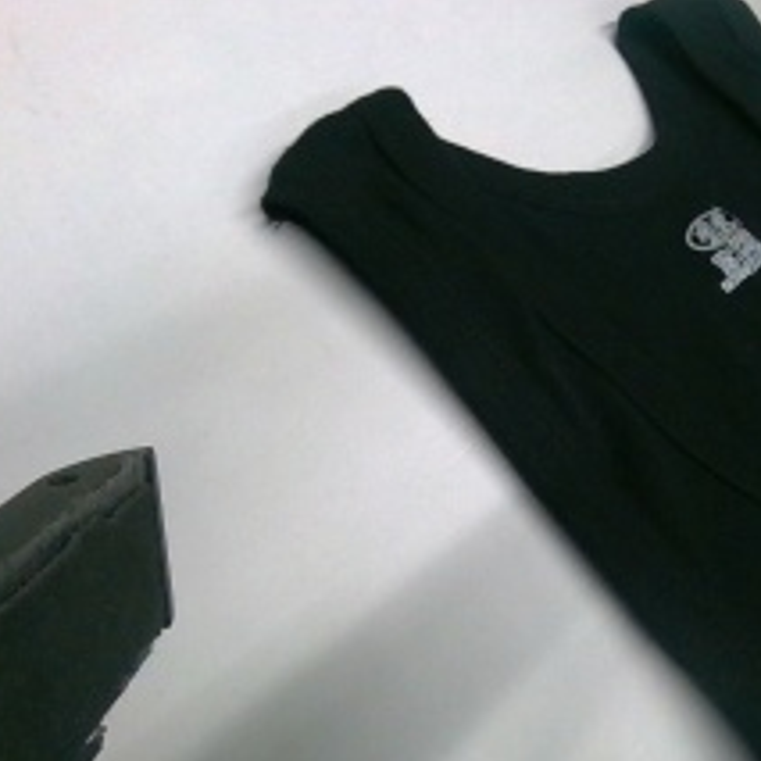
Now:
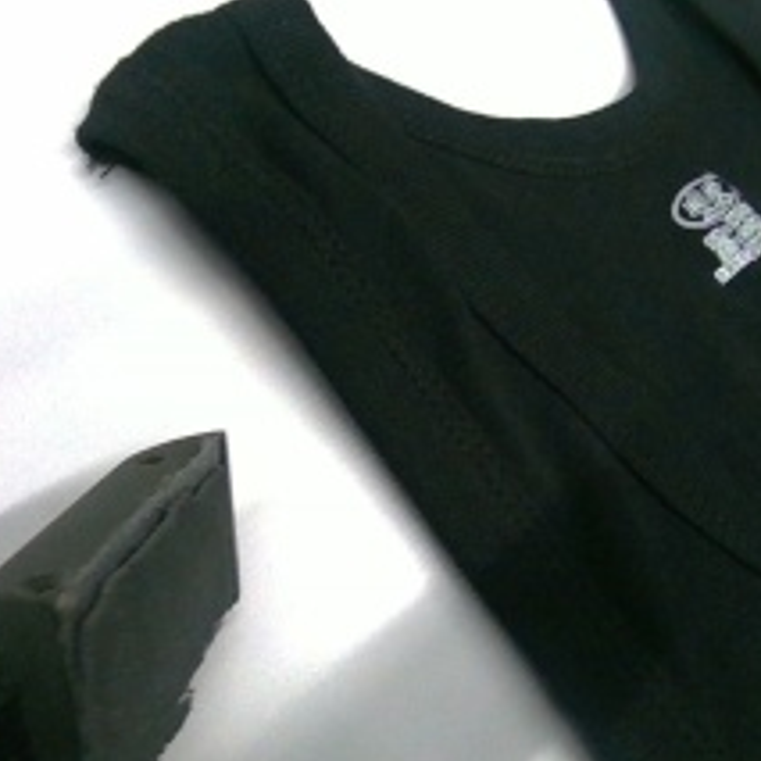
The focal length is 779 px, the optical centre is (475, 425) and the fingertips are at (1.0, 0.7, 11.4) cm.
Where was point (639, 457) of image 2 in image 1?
[662, 417]
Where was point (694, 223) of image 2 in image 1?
[704, 246]
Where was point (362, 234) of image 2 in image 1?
[457, 263]
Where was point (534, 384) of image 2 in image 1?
[584, 365]
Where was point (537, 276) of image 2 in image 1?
[583, 290]
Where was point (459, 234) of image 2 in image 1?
[525, 260]
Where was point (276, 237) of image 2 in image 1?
[397, 267]
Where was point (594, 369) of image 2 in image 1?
[628, 356]
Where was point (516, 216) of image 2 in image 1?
[565, 246]
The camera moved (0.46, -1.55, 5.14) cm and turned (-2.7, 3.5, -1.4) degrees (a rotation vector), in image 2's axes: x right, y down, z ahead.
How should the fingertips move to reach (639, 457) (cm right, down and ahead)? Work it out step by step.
Same point in image 1: (662, 417)
Lens distortion: small
With the camera's turn undone = (662, 417) rotated by (2.7, -3.5, 1.4) degrees = (613, 385)
Disparity in y = 385 - 457 = -72 px
Pixels from centre = 385 - 425 = -40 px
Depth = (focal length × move down - pixels from centre × move ahead) / disparity = (779 × (-1.55) - (-40) × 5.14) / (-72) = (-1207.45 - (-205.6)) / (-72) = -1001.85 / (-72) = 13.9 cm
Right of the camera = (x - centre x) × depth / focal length = (639 - 475) × 13.9 / 779 = 2.9 cm
Down from the camera = (y - centre y) × depth / focal length = (457 - 425) × 13.9 / 779 = 0.6 cm
From the fingertips = (right, down, depth) - fingertips = (2.9, 0.6, 13.9) - (1.0, 0.7, 11.4) = (1.9, -0.1, 2.5) cm
Between the fingers? no
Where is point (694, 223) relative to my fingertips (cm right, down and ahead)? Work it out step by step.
Same point in image 1: (704, 246)
Lens distortion: small
With the camera's turn undone = (704, 246) rotated by (2.7, -3.5, 1.4) degrees = (660, 215)
Disparity in x = 660 - 694 = -34 px
Pixels from centre = 660 - 475 = 185 px
Depth = (focal length × move right - pixels from centre × move ahead) / disparity = (779 × 0.46 - 185 × 5.14) / (-34) = (358.34 - 950.9) / (-34) = -592.56 / (-34) = 17.4 cm
Right of the camera = (x - centre x) × depth / focal length = (694 - 475) × 17.4 / 779 = 4.9 cm
Down from the camera = (y - centre y) × depth / focal length = (223 - 425) × 17.4 / 779 = -4.5 cm
From the fingertips = (right, down, depth) - fingertips = (4.9, -4.5, 17.4) - (1.0, 0.7, 11.4) = (3.9, -5.2, 6.0) cm
Between the fingers? no
